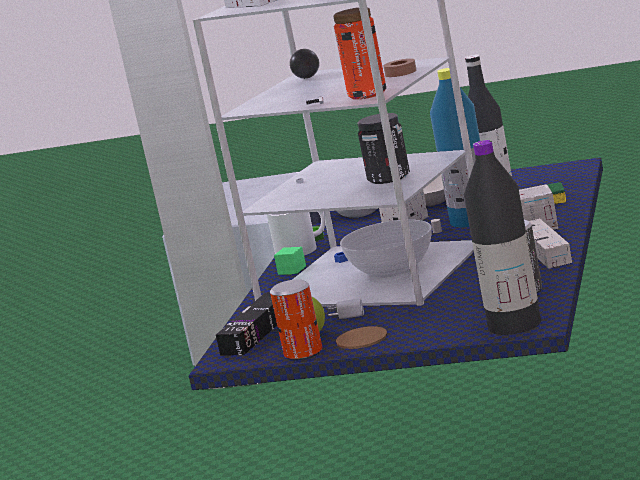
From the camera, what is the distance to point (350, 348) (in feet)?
8.966

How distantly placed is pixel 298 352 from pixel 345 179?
1.503ft

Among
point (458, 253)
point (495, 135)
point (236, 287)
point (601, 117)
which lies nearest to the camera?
point (458, 253)

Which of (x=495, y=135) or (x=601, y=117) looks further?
(x=601, y=117)

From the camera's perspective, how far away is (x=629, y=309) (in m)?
4.399

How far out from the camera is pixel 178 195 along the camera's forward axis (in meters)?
4.284

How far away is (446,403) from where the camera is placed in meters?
4.039

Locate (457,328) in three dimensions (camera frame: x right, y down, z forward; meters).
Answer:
(0.228, 0.147, 2.724)

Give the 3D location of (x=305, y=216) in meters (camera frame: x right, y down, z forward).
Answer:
(-0.029, -0.047, 3.284)

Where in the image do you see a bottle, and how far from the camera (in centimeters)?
(500, 245), 260.4 centimeters

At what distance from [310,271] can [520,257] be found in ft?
2.112

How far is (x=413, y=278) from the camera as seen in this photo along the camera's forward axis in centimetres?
285.6

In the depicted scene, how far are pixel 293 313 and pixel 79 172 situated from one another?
15.739ft

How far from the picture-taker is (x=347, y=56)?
2.812 metres

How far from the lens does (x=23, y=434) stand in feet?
14.469

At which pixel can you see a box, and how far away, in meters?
[550, 245], 2.921 meters

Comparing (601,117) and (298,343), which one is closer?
(298,343)

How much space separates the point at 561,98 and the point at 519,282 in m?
4.356

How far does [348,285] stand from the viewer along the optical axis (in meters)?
3.038
